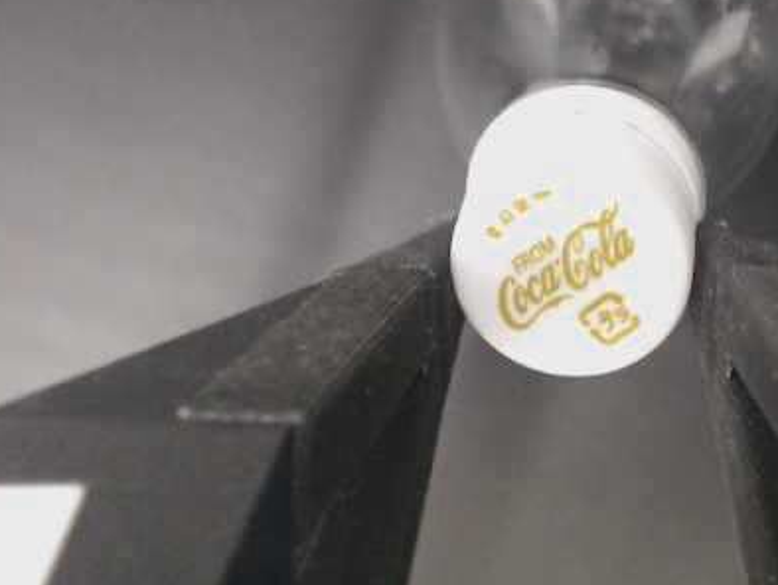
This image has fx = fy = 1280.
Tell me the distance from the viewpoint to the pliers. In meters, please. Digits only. No pliers visible.
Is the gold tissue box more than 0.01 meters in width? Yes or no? Not in this picture.
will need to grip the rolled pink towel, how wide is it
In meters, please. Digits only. Not found.
